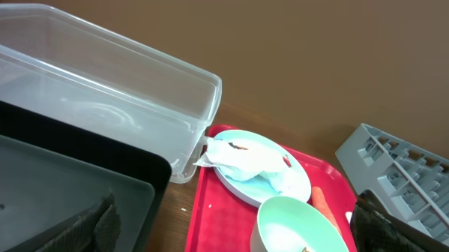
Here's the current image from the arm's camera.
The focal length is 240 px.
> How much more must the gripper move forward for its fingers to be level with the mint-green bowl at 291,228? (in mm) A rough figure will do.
165 mm
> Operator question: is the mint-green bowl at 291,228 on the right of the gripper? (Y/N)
Y
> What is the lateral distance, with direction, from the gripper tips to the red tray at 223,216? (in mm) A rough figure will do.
14 mm to the left
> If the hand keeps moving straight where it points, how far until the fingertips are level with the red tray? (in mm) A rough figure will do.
161 mm
